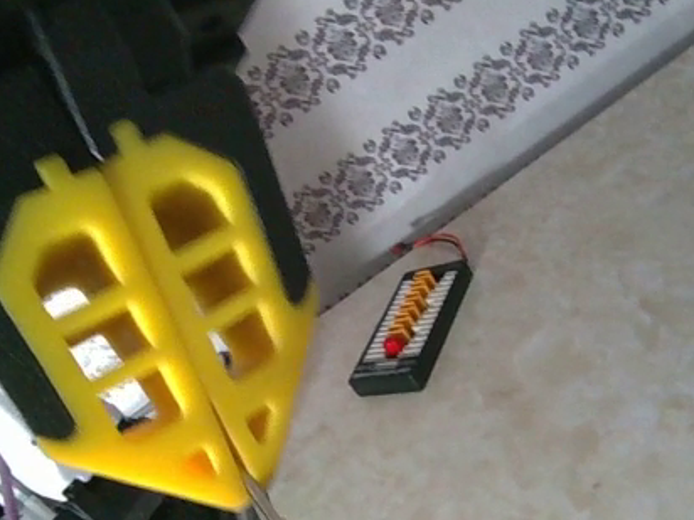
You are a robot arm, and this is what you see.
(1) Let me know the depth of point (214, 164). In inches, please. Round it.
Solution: 4 in
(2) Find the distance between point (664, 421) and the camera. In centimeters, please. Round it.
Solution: 37 cm
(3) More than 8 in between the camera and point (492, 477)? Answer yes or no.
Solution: yes
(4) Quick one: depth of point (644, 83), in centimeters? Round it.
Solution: 72 cm
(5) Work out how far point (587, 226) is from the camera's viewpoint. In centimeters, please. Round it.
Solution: 57 cm
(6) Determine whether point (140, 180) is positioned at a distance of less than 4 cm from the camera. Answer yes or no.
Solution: no
